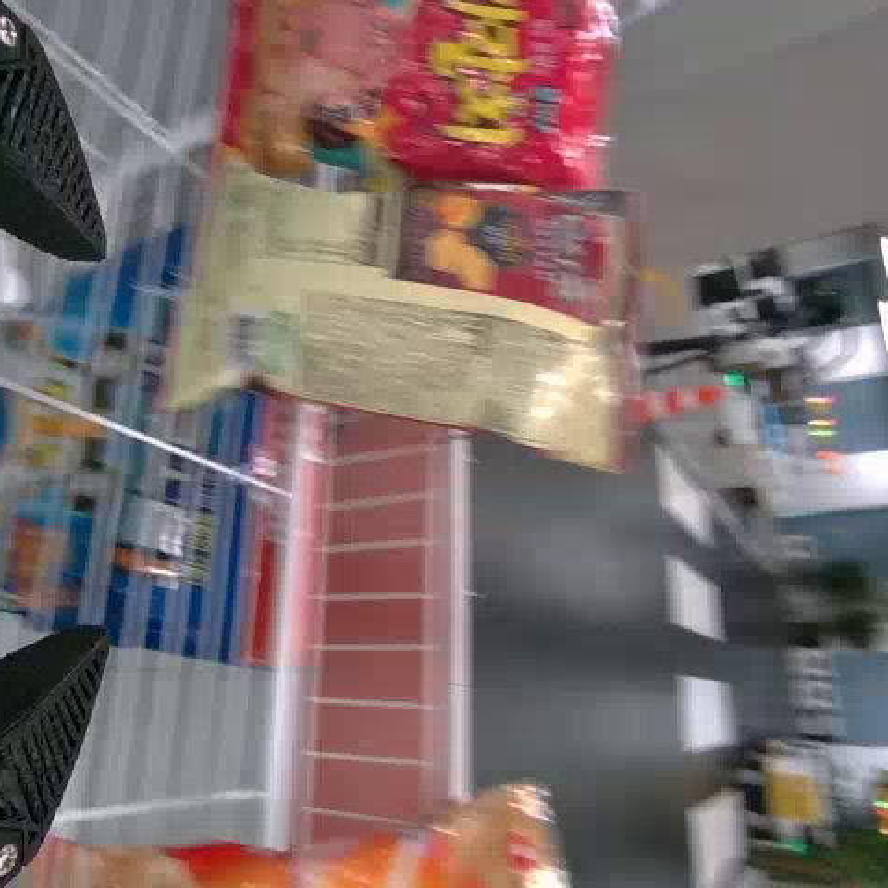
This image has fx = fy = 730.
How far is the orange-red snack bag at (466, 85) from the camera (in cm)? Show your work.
Actual size ≈ 13.2 cm
Edge pixels: (390, 80), (608, 96)
Size in the image = √((608 − 390)² + (96 − 80)²) = 219 px
Depth = focal length × actual size / size in the image = 730 × 13.2 / 219 = 44.0 cm
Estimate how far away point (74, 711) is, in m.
0.128
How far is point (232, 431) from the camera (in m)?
0.426
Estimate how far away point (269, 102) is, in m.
0.414
